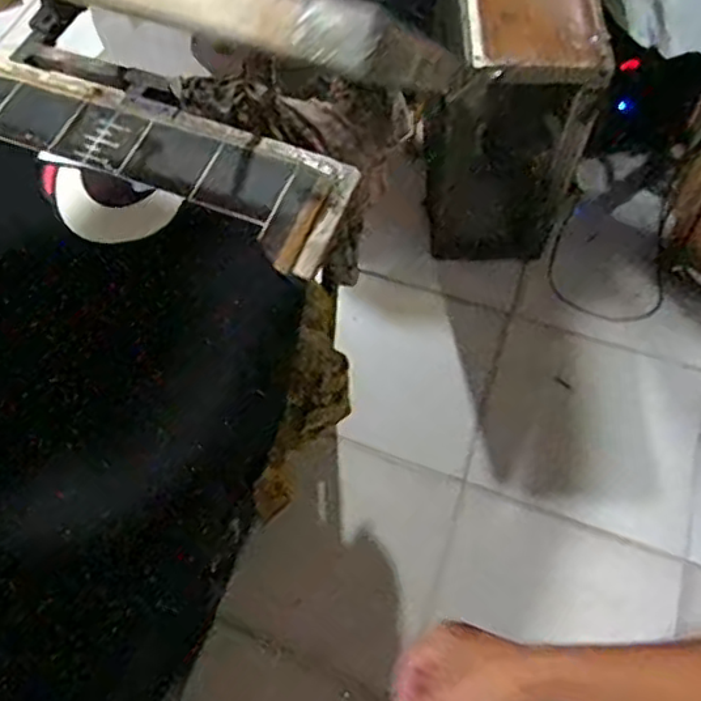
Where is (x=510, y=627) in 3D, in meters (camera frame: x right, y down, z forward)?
(0.282, 0.493, 1.466)

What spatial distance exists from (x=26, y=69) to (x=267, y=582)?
0.937 m

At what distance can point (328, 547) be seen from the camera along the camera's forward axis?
1468 millimetres

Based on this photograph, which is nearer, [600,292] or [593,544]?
[593,544]

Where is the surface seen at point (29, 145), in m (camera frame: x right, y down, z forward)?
(-0.411, -0.262, 0.931)

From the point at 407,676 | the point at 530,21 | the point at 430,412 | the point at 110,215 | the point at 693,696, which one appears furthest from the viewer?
the point at 430,412

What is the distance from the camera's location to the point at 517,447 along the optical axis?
162.0 centimetres

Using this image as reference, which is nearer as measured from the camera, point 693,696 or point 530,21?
point 693,696

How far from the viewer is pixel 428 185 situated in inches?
66.82

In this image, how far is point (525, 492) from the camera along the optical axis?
61.87 inches

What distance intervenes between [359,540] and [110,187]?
0.868 metres

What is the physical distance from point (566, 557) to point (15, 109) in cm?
122.0

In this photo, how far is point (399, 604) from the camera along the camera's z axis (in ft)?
4.812

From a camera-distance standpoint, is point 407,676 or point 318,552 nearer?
point 407,676

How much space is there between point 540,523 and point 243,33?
4.325ft

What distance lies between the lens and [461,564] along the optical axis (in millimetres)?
1510

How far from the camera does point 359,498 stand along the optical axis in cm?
151.7

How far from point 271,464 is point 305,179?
635 mm

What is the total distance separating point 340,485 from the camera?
151.8cm

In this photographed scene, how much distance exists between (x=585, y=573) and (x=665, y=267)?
0.676 meters

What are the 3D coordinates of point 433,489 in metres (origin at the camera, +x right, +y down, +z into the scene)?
(0.156, 0.267, 1.545)

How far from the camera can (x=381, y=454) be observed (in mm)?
1542

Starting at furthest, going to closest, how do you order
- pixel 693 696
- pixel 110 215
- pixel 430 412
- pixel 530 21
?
pixel 430 412 → pixel 530 21 → pixel 110 215 → pixel 693 696
